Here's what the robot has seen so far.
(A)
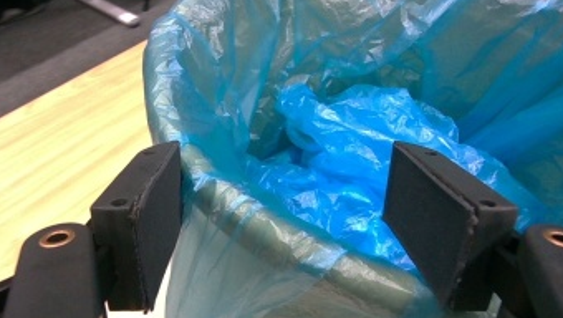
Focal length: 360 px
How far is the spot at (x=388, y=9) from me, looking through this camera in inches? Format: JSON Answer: {"estimate_in": 10}
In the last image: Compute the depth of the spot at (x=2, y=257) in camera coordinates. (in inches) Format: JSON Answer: {"estimate_in": 11}
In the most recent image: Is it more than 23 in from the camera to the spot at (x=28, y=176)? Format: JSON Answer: {"estimate": false}
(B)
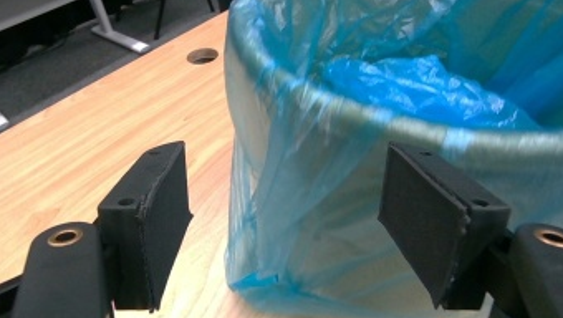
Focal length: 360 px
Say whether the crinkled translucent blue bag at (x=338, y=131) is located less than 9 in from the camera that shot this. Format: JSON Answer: {"estimate": true}
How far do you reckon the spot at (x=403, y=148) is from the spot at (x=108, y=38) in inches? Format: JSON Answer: {"estimate_in": 87}
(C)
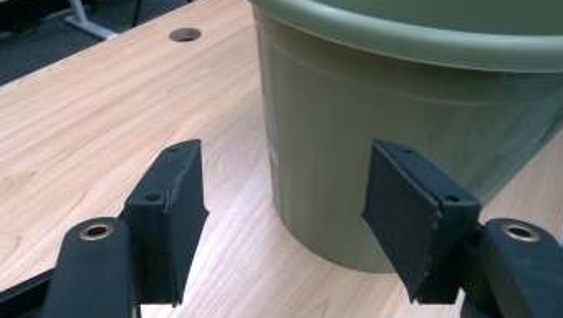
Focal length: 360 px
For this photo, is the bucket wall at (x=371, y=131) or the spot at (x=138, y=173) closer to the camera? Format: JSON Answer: {"estimate": "bucket wall at (x=371, y=131)"}
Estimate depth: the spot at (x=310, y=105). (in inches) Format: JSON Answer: {"estimate_in": 7}
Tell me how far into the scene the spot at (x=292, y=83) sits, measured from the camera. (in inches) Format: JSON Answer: {"estimate_in": 7}
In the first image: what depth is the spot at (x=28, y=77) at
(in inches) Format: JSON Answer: {"estimate_in": 58}
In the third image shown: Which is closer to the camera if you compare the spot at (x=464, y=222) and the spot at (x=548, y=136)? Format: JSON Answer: {"estimate": "spot at (x=464, y=222)"}
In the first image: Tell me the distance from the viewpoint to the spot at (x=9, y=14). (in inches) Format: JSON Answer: {"estimate_in": 69}
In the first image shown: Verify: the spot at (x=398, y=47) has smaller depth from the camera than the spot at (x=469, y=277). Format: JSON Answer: {"estimate": false}
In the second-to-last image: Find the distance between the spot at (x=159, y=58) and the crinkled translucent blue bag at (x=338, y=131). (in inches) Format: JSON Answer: {"estimate_in": 20}
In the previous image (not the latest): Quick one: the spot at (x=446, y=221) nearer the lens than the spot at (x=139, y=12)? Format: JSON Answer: {"estimate": true}
